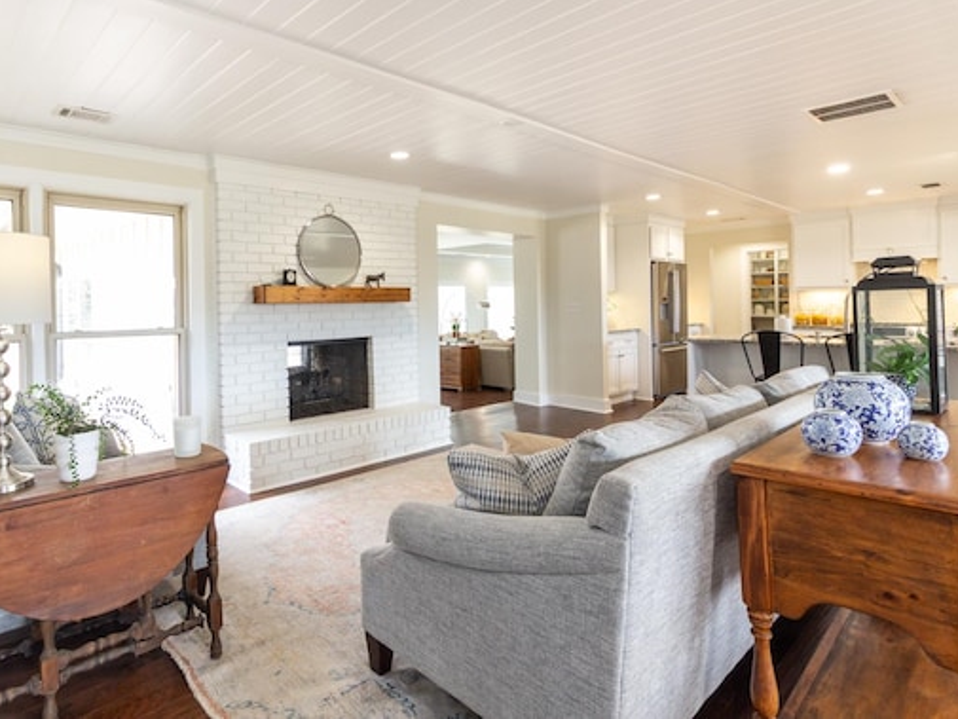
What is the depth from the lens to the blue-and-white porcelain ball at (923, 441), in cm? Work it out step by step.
Edges: (896, 441), (949, 442)
Actual span across the line of sight ≈ 13.6 cm
Span in pixels = √((949 − 896)² + (442 − 441)²) = 53 px
Focal length ≈ 570 px
Distance = focal length × actual span / span in pixels = 570 × 13.6 / 53 = 146.3 cm
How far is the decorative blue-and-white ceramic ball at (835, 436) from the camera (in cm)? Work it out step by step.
Edges: (800, 433), (863, 433)
Actual span across the line of sight ≈ 16.6 cm
Span in pixels = 863 − 800 = 63 px
Distance = focal length × actual span / span in pixels = 570 × 16.6 / 63 = 150.2 cm
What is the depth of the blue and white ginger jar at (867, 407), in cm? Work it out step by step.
Edges: (814, 407), (912, 407)
Actual span across the line of sight ≈ 27.6 cm
Span in pixels = 912 − 814 = 98 px
Distance = focal length × actual span / span in pixels = 570 × 27.6 / 98 = 160.5 cm
